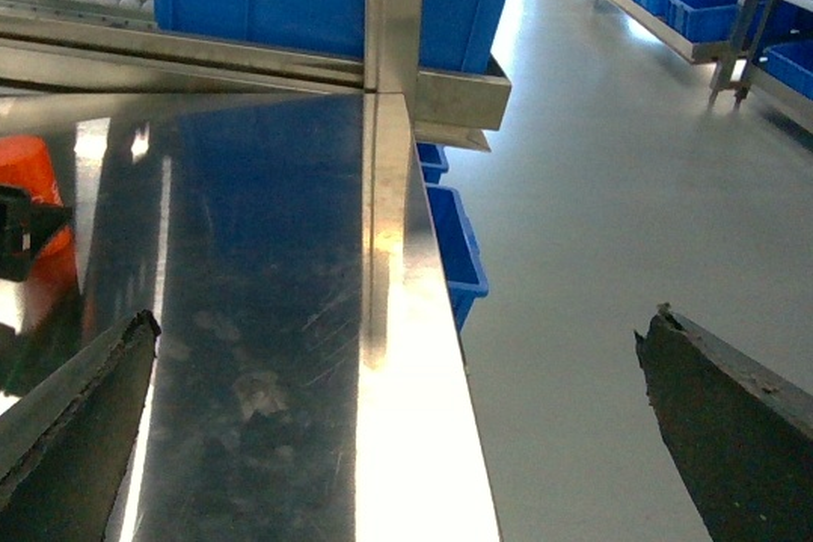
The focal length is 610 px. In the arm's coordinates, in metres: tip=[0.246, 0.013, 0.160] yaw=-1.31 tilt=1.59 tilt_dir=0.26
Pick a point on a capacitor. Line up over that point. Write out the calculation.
Capacitor: at (17, 166)
Going straight down, the gripper lands: below the picture
Gap right in the picture ≈ -0.237 m
Gap up in the picture ≈ 0.288 m
Picture right, in the arm's axes = (cos(yaw), sin(yaw)) = (cos(-1.31), sin(-1.31)) = (0.258, -0.966)
Picture up, in the arm's axes = (-sin(yaw), cos(yaw)) = (0.966, 0.258)
Move = gap right × picture right + gap up × picture up = -0.237 × (0.258, -0.966) + 0.288 × (0.966, 0.258) = (0.217, 0.303) m
Goal = tip + move = (0.246, 0.013) + (0.217, 0.303) = (0.463, 0.316) m
Distance to move = √(0.217² + 0.303²) = 0.373 m
Already lined up (within 0.02 m)? 0.373 ≥ 0.02, so no
